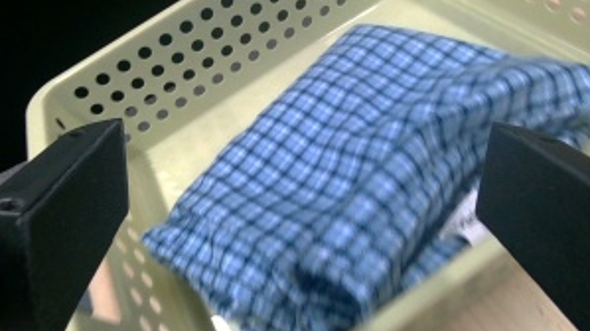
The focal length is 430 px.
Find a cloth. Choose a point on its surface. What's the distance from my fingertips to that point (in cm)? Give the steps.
Where the fingertips would meet: at (293, 133), depth ≈ 11.2 cm
Cloth: at (391, 79), depth ≈ 22.7 cm
Forward = object depth - fingertip depth = 22.7 - 11.2 = 11.5 cm
Right of the fingertips ≈ 6.1 cm
Down from the fingertips ≈ -2.2 cm
Straight-line distance = sqrt(forward^2 + right^2 + down^2) = sqrt(11.5^2 + 6.1^2 + (-2.2)^2) = 13.2 cm
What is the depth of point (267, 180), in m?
0.209
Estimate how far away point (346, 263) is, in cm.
13.0
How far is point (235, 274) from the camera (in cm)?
17.1
